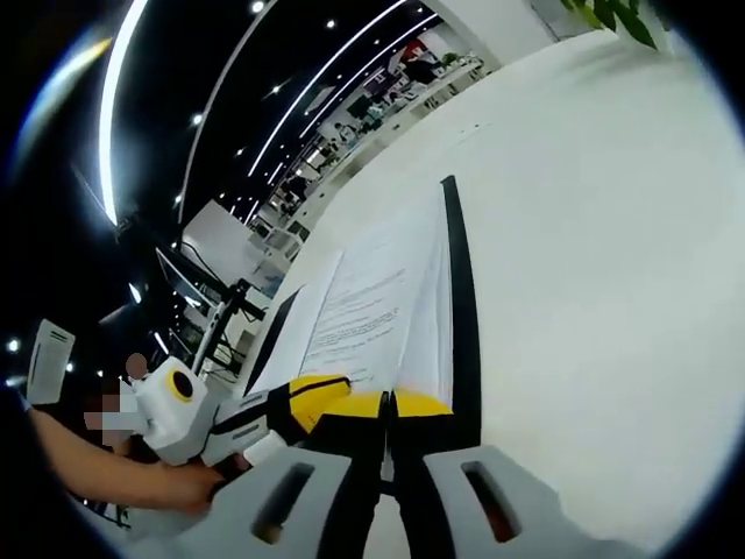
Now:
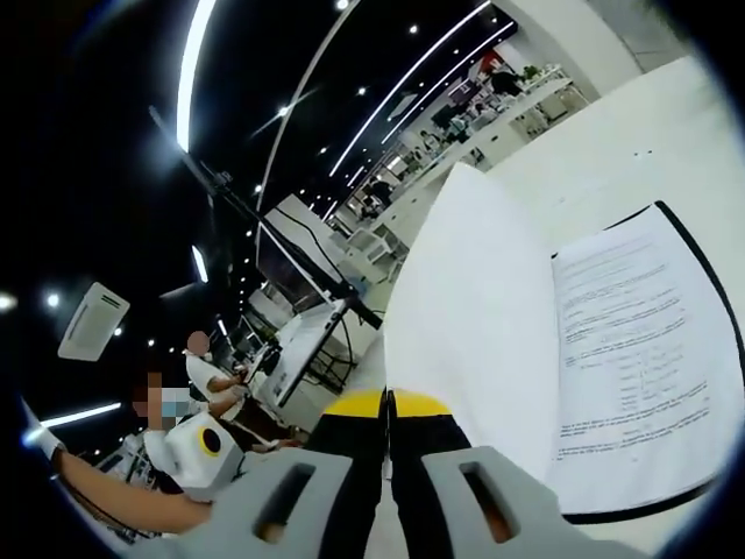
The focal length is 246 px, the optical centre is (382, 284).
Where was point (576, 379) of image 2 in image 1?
[315, 352]
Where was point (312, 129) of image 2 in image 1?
[227, 132]
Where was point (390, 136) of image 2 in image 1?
[308, 130]
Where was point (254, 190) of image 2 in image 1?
[174, 201]
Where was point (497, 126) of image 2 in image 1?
[402, 114]
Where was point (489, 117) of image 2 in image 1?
[400, 104]
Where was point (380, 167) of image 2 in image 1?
[299, 161]
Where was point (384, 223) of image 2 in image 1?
[297, 219]
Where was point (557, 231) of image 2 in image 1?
[365, 224]
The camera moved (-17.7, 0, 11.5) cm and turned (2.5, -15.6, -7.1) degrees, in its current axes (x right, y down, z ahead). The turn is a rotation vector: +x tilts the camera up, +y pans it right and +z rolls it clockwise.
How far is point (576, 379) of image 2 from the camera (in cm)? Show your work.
Match in image 1: (315, 352)
Lens distortion: too large to triangulate
Estimated depth ≈ 14.9 cm
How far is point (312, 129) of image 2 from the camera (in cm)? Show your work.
Match in image 1: (227, 132)
Lens distortion: too large to triangulate
Estimated depth ≈ 350.2 cm
